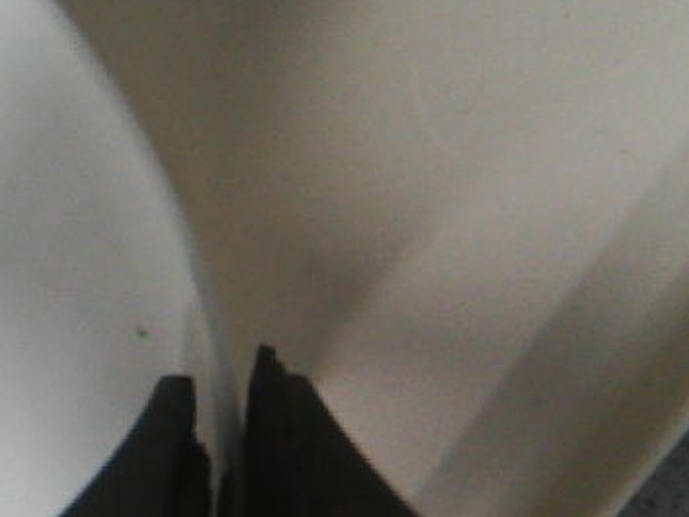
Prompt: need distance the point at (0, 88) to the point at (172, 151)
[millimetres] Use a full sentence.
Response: The straight-line distance between the point at (0, 88) and the point at (172, 151) is 27 mm.

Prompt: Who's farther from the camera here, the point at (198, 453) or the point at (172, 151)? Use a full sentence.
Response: Of the two, the point at (198, 453) and the point at (172, 151), the farther is the point at (172, 151).

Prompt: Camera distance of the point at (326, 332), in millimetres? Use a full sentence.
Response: Along the camera's viewing axis, the point at (326, 332) is 140 mm out.

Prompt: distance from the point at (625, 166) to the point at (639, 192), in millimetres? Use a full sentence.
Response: As the crow flies, the point at (625, 166) to the point at (639, 192) is 4 mm.

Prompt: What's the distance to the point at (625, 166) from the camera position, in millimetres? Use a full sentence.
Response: Seen from the camera, the point at (625, 166) lies at a depth of 134 mm.

